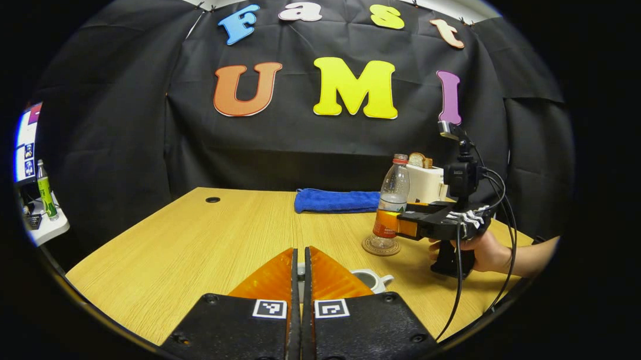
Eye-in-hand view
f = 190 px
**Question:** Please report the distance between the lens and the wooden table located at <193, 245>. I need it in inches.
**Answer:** Roughly 11.8 in.

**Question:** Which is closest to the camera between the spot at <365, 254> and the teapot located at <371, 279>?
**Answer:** The teapot located at <371, 279>, by the look of it.

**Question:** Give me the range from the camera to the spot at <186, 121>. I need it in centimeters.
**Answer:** Roughly 65.0 cm from the viewpoint.

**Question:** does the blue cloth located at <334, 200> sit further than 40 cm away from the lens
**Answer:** Yep

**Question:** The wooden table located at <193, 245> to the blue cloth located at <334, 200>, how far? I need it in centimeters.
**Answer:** I get 43.3 cm.

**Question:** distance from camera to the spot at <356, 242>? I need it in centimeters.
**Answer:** About 40.3 cm from the camera.

